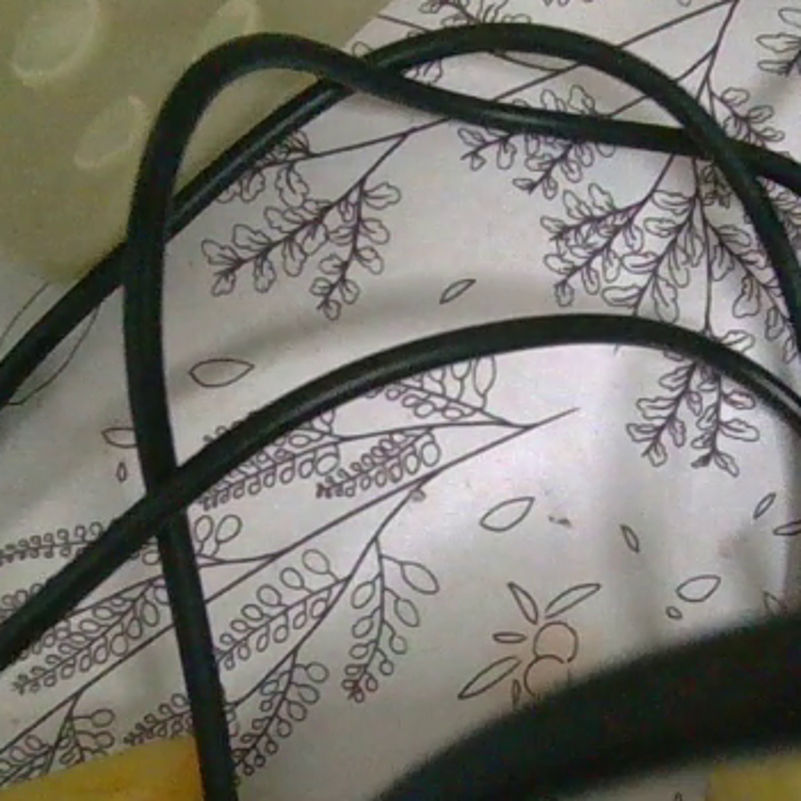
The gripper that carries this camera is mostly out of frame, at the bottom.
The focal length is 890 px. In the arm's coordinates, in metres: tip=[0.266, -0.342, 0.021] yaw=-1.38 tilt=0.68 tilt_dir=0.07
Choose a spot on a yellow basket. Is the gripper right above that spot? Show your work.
Yellow basket: at (51, 56)
Spot straight below the gripper: (461, 767)
Offset right in the picture: about -0.035 m
Offset up in the picture: about 0.058 m
Picture right, in the arm's axes = (cos(yaw), sin(yaw)) = (cos(-1.38), sin(-1.38)) = (0.190, -0.982)
Picture up, in the arm's axes = (-sin(yaw), cos(yaw)) = (0.982, 0.190)
Move = offset right * picture right + offset up * picture up = -0.035 * (0.190, -0.982) + 0.058 * (0.982, 0.190) = (0.050, 0.045) m
Target = tip + move = (0.266, -0.342) + (0.050, 0.045) = (0.316, -0.297) m
Length of the move = sqrt(0.050^2 + 0.045^2) = 0.067 m
Lined up (within 0.02 m)? 0.067 >= 0.02, so no
